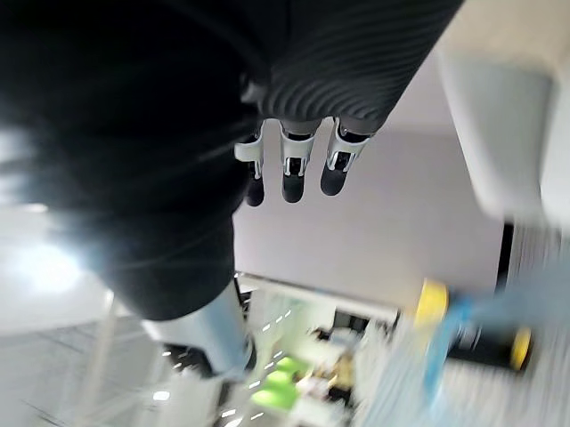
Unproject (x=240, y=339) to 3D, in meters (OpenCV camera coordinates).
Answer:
(-0.014, 0.043, 0.101)

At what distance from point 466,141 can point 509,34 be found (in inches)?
11.44

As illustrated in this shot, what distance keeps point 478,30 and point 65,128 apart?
0.98m

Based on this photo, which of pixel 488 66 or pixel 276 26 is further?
pixel 488 66

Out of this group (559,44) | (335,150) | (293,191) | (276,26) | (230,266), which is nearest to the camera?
(276,26)

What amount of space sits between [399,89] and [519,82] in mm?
1009

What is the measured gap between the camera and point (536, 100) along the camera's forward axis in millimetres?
735

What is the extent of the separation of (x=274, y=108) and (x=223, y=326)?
7.2 centimetres

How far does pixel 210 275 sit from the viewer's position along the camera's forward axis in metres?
0.08

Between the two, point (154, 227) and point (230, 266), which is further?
point (230, 266)

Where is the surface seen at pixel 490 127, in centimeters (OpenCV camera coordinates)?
(62.9, -28.7, 78.9)

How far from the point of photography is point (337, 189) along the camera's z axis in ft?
0.56

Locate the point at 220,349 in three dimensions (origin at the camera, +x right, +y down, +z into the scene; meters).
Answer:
(-0.020, 0.044, 0.095)

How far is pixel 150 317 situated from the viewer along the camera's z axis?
0.08 meters

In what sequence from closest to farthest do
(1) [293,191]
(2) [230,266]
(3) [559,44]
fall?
(2) [230,266], (1) [293,191], (3) [559,44]

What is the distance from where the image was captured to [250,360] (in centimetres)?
11.9

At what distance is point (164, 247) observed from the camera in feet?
0.20

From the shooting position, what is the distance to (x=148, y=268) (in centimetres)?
6.5

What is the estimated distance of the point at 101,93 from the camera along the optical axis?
0.04m

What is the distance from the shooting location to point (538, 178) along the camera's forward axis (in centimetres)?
73.6

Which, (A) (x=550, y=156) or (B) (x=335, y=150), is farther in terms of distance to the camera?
(A) (x=550, y=156)

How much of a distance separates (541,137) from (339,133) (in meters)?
0.94

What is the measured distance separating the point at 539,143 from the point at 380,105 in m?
0.99
